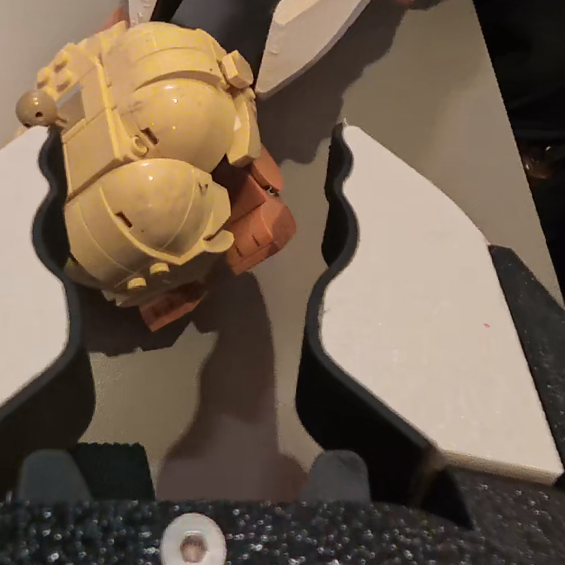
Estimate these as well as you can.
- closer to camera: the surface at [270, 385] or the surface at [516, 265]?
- the surface at [516, 265]
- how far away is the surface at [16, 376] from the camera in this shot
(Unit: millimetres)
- about 67 millimetres
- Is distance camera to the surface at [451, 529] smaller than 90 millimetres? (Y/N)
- Y
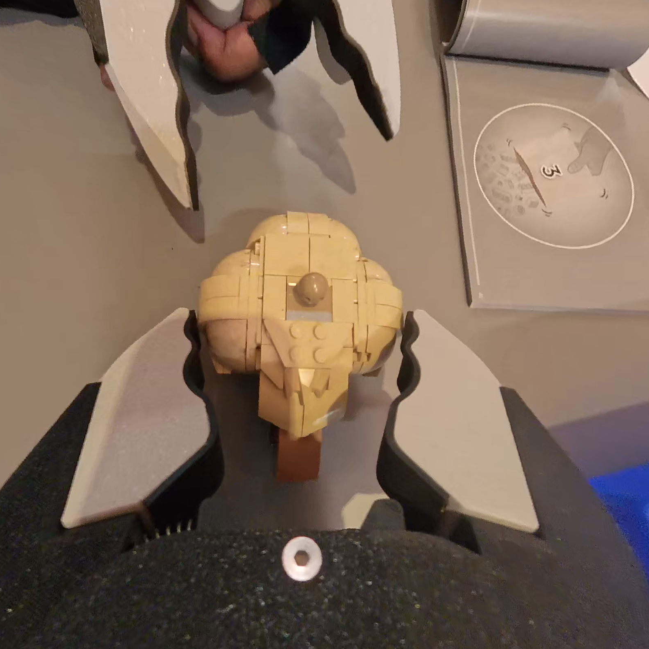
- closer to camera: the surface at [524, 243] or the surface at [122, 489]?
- the surface at [122, 489]
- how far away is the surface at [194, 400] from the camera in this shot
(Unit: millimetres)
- about 79 millimetres
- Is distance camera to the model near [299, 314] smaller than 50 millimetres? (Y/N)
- N
